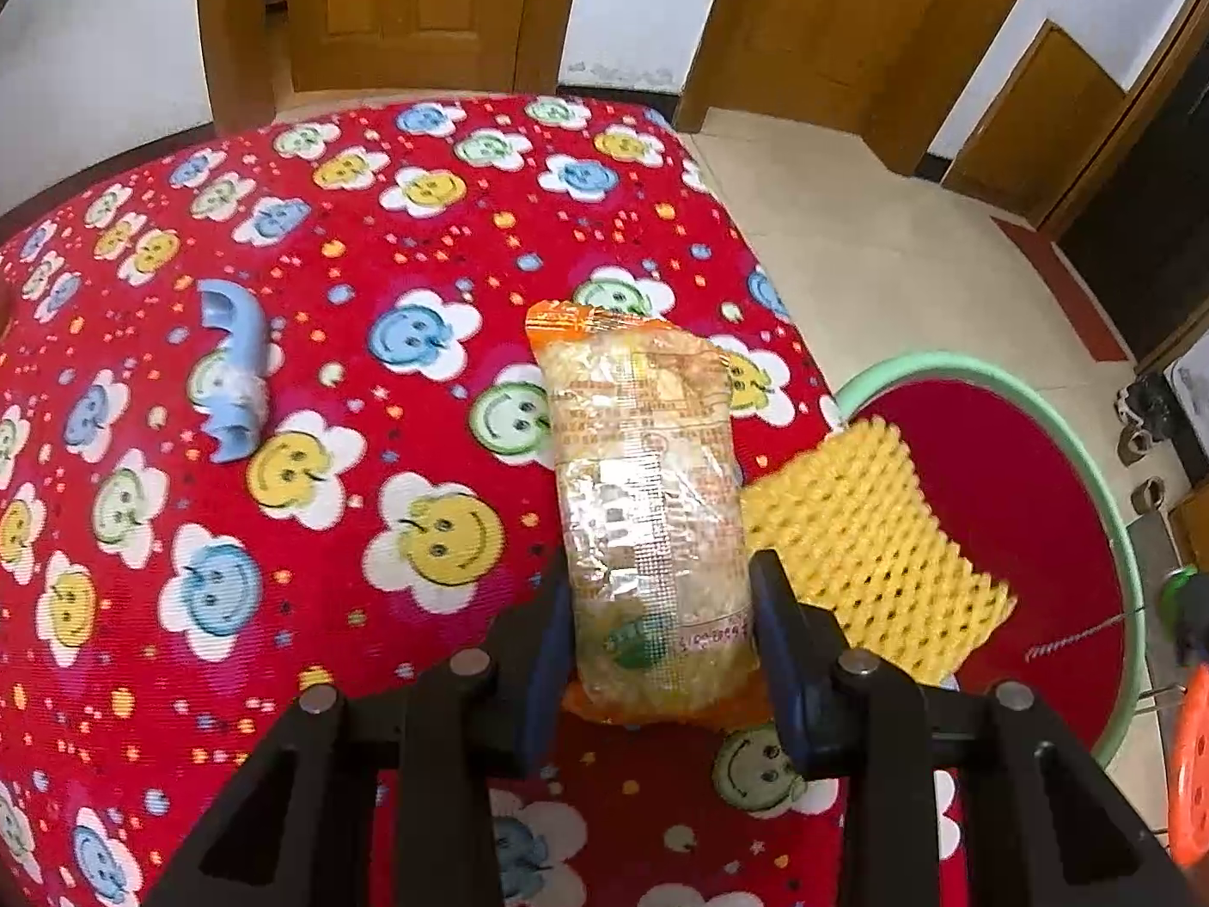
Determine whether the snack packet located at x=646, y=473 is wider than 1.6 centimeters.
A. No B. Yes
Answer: B
